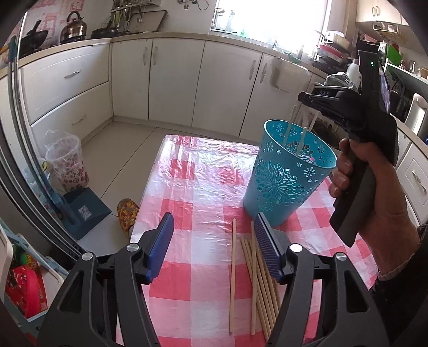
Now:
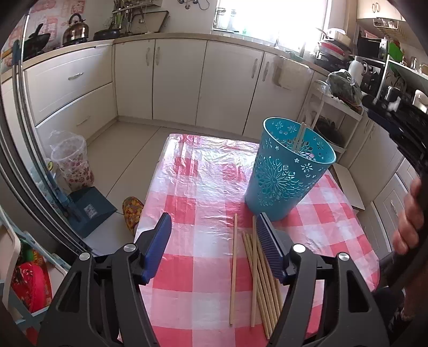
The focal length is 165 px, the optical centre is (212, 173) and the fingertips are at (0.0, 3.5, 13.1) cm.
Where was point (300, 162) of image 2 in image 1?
[303, 166]
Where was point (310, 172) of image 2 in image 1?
[312, 177]
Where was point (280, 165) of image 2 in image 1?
[281, 170]
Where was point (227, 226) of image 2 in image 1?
[226, 232]
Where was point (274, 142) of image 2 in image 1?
[276, 145]
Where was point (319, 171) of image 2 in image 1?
[321, 176]
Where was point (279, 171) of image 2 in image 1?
[280, 175]
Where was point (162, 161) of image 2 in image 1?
[158, 164]
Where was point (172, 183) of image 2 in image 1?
[168, 186]
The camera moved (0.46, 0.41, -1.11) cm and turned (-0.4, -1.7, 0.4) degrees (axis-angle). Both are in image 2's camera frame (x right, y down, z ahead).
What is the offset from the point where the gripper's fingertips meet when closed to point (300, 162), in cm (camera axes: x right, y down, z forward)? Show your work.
Match in image 1: (303, 166)
Lens distortion: too large to triangulate
Depth ≈ 18.4 cm
Right of the camera ≈ 10.9 cm
Down from the camera ≈ -1.4 cm
From the fingertips = (right, down, depth) - fingertips = (10.9, -1.4, 18.4) - (0.0, 3.5, 13.1) = (10.9, -4.9, 5.3) cm
Between the fingers? no
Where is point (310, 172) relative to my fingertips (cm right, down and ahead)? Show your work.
Match in image 1: (312, 177)
Lens distortion: too large to triangulate
Depth ≈ 19.1 cm
Right of the camera ≈ 12.9 cm
Down from the camera ≈ -0.1 cm
From the fingertips = (right, down, depth) - fingertips = (12.9, -0.1, 19.1) - (0.0, 3.5, 13.1) = (12.9, -3.6, 6.0) cm
Between the fingers? no
